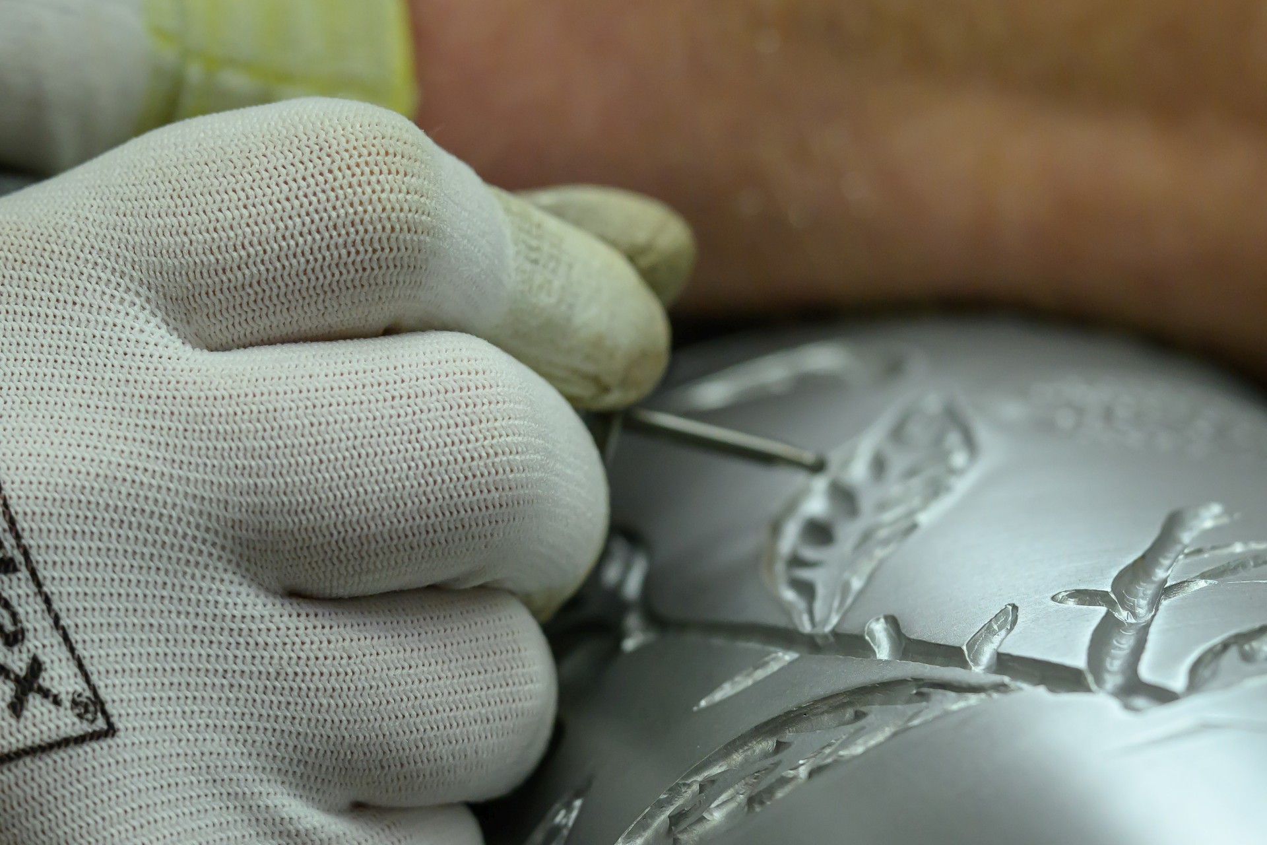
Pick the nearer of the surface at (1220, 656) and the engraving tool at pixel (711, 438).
The surface at (1220, 656)

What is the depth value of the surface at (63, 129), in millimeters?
~148 millimeters

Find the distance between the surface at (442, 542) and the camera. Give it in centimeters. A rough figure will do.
~13 centimeters

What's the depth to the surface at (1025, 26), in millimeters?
~189 millimeters

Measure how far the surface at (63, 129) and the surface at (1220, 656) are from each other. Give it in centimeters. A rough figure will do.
~12 centimeters

